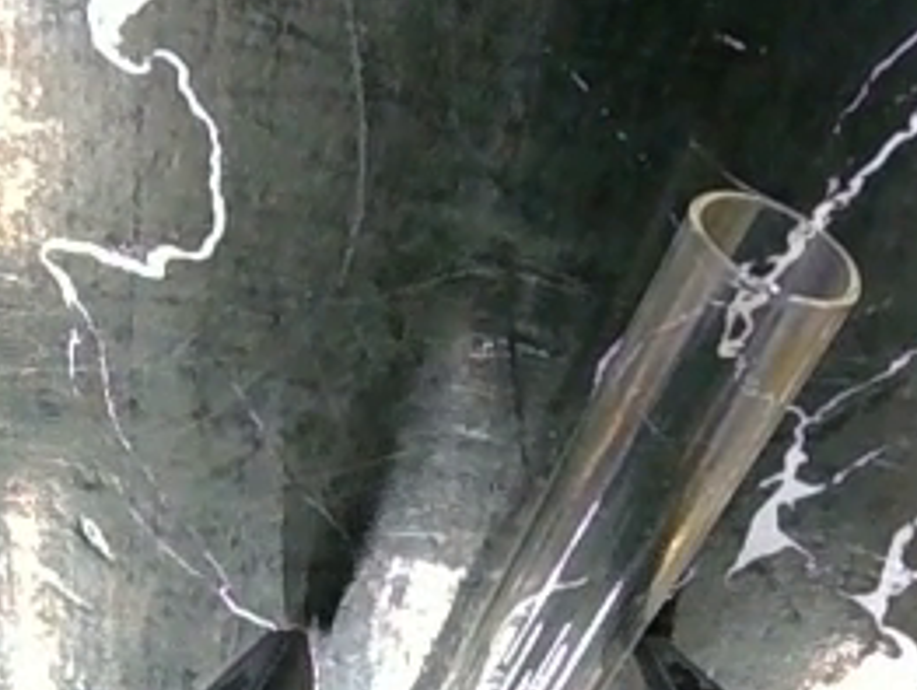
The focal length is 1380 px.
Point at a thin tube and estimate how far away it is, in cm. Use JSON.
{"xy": [750, 295], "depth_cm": 11.5}
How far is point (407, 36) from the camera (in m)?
0.11
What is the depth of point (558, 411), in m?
0.13
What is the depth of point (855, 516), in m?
0.13
